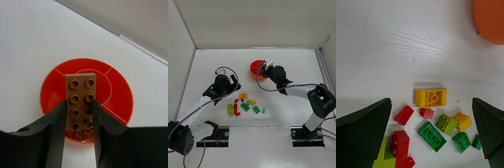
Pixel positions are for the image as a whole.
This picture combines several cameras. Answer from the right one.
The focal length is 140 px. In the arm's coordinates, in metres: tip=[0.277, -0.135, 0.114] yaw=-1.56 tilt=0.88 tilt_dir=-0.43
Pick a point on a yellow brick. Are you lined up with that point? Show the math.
Yellow brick: pixel (430, 97)
Where the gripper would land if it went straight down: (405, 88)
Gap right in the picture ≈ 0.042 m
Gap up in the picture ≈ -0.015 m
Picture right, in the arm's axes = (cos(yaw), sin(yaw)) = (cos(-1.56), sin(-1.56)) = (0.011, -1.000)
Picture up, in the arm's axes = (-sin(yaw), cos(yaw)) = (1.000, 0.011)
Move = gap right × picture right + gap up × picture up = 0.042 × (0.011, -1.000) + (-0.015) × (1.000, 0.011) = (-0.015, -0.042) m
Goal = tip + move = (0.277, -0.135) + (-0.015, -0.042) = (0.262, -0.177) m
Length of the move = √((-0.015)² + (-0.042)²) = 0.045 m
Lined up (within 0.02 m)? 0.045 ≥ 0.02, so no
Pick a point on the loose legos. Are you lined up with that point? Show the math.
Loose legos: pixel (432, 136)
Where the gripper would land if it went straight down: (405, 88)
Gap right in the picture ≈ 0.051 m
Gap up in the picture ≈ -0.101 m
Picture right, in the arm's axes = (cos(yaw), sin(yaw)) = (cos(-1.56), sin(-1.56)) = (0.011, -1.000)
Picture up, in the arm's axes = (-sin(yaw), cos(yaw)) = (1.000, 0.011)
Move = gap right × picture right + gap up × picture up = 0.051 × (0.011, -1.000) + (-0.101) × (1.000, 0.011) = (-0.100, -0.052) m
Goal = tip + move = (0.277, -0.135) + (-0.100, -0.052) = (0.177, -0.187) m
Length of the move = √((-0.100)² + (-0.052)²) = 0.113 m
Lined up (within 0.02 m)? 0.113 ≥ 0.02, so no
